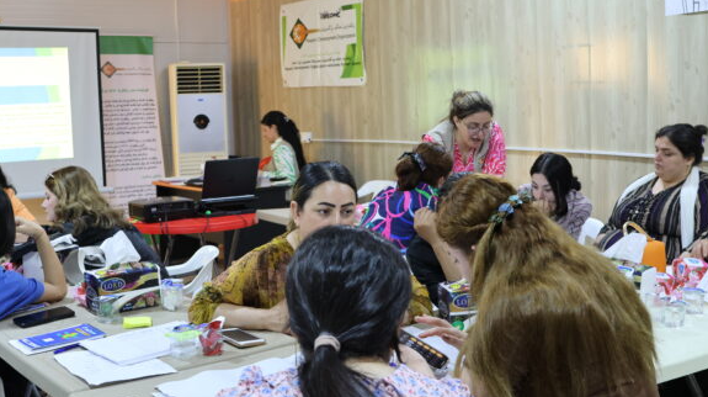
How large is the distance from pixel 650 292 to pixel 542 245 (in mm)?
1272

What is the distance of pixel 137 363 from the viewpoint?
238 cm

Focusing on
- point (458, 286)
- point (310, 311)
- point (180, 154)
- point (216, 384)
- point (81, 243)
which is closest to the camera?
point (310, 311)

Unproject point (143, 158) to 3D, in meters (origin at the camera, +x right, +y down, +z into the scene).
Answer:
(-2.28, -0.43, 9.05)

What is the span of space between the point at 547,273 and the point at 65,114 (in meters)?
7.42

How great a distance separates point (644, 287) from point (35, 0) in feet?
24.0

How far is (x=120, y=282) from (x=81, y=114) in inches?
233

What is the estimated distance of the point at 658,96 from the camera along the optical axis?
5333 mm

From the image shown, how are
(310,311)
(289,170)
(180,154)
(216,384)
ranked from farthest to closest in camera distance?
(180,154)
(289,170)
(216,384)
(310,311)

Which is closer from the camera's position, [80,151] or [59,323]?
[59,323]

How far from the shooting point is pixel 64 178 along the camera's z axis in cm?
407

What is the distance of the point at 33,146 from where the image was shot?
27.1 ft

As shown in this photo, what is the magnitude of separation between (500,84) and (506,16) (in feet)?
1.61

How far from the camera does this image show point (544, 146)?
609 cm

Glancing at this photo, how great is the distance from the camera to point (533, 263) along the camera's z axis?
1.81m

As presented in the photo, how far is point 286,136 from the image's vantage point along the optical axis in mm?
7822

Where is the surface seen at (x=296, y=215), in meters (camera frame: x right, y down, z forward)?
(-0.20, 0.06, 2.87)

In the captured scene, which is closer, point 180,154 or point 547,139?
point 547,139

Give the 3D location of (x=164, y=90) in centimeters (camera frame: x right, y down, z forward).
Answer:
(-211, -120, 933)

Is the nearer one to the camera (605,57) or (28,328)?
(28,328)

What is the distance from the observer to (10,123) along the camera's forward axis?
26.6 feet

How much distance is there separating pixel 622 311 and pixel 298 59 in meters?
7.10

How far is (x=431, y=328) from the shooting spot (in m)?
2.51
